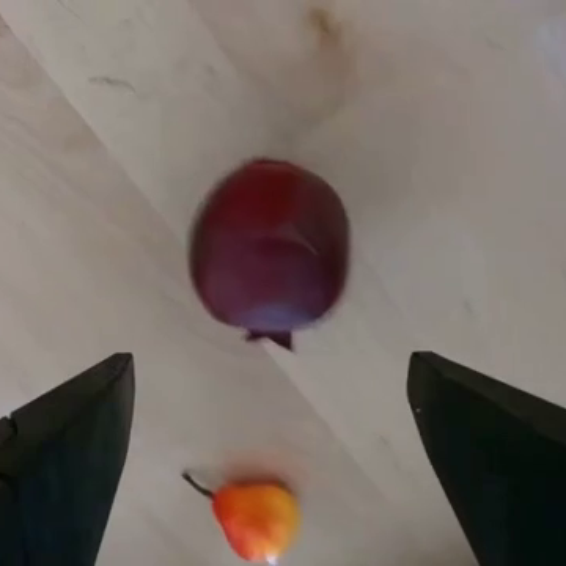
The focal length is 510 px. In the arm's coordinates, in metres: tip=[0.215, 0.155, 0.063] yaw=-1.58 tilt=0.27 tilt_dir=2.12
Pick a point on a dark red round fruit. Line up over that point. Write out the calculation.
Dark red round fruit: at (269, 263)
Going straight down, the gripper lands at: (285, 307)
Error right in the picture ≈ -0.005 m
Error up in the picture ≈ 0.012 m
Picture right, in the arm's axes = (cos(yaw), sin(yaw)) = (cos(-1.58), sin(-1.58)) = (-0.009, -1.000)
Picture up, in the arm's axes = (-sin(yaw), cos(yaw)) = (1.000, -0.009)
Move = error right × picture right + error up × picture up = -0.005 × (-0.009, -1.000) + 0.012 × (1.000, -0.009) = (0.012, 0.005) m
Goal = tip + move = (0.215, 0.155) + (0.012, 0.005) = (0.227, 0.160) m
Length of the move = √(0.012² + 0.005²) = 0.013 m
Lined up before moving (within 0.02 m)? 0.013 < 0.02, so yes
